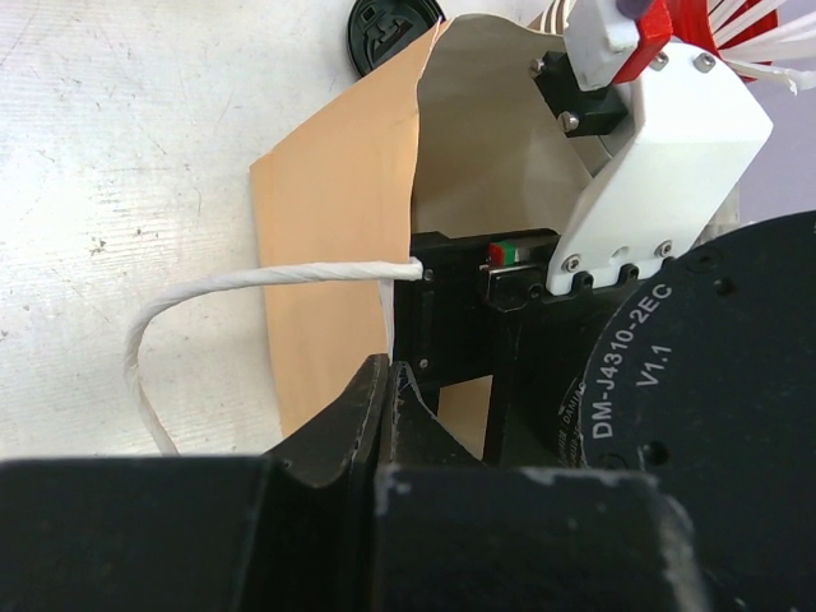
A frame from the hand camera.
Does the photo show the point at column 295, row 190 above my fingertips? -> Yes.
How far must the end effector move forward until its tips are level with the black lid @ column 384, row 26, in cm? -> I'd say 35.4 cm.
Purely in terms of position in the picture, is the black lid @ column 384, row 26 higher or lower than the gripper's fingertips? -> In the picture, the black lid @ column 384, row 26 appears higher than the gripper's fingertips.
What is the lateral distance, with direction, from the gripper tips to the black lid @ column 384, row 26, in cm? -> It comes to 1.8 cm to the left.
